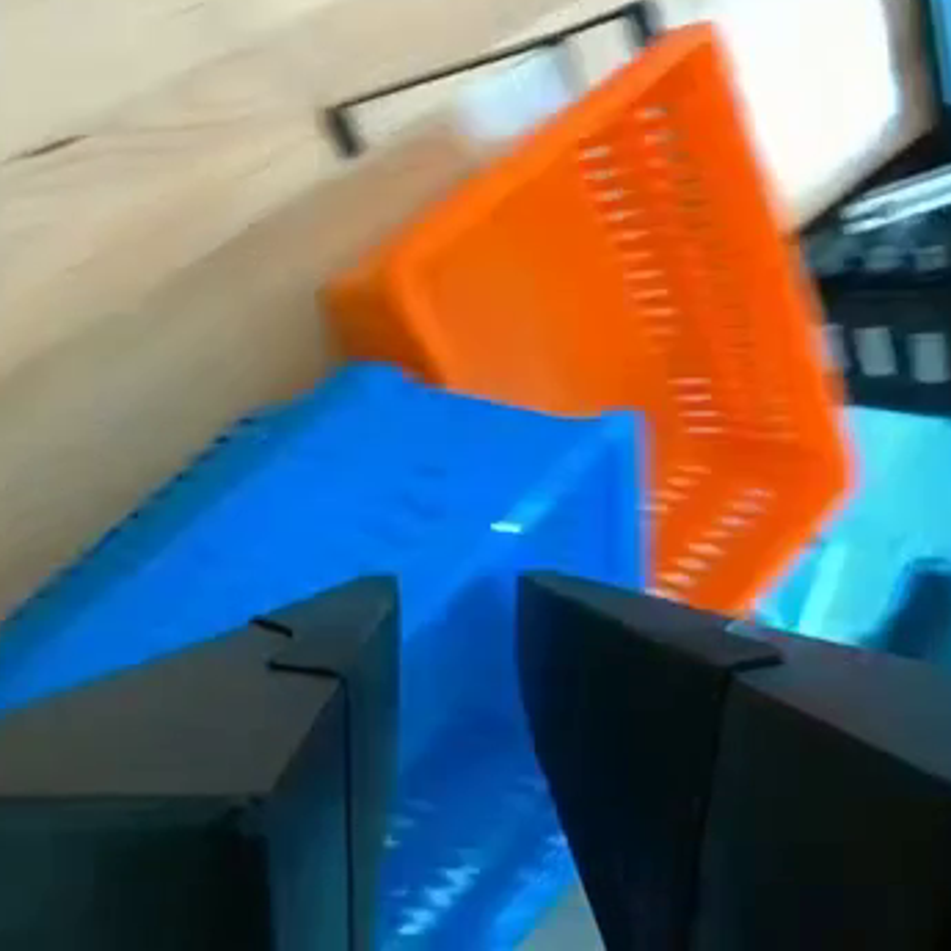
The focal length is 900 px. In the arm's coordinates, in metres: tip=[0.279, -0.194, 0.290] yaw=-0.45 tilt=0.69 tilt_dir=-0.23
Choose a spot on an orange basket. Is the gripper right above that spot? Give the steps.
Orange basket: pixel (594, 290)
Where the gripper would land: (39, 445)
Error right in the picture ≈ 0.170 m
Error up in the picture ≈ 0.035 m
Picture right, in the arm's axes = (cos(yaw), sin(yaw)) = (cos(-0.45), sin(-0.45)) = (0.900, -0.435)
Picture up, in the arm's axes = (-sin(yaw), cos(yaw)) = (0.435, 0.900)
Move = error right × picture right + error up × picture up = 0.170 × (0.900, -0.435) + 0.035 × (0.435, 0.900) = (0.168, -0.042) m
Goal = tip + move = (0.279, -0.194) + (0.168, -0.042) = (0.447, -0.236) m
Length of the move = √(0.168² + (-0.042)²) = 0.173 m
Lined up (within 0.02 m)? 0.173 ≥ 0.02, so no
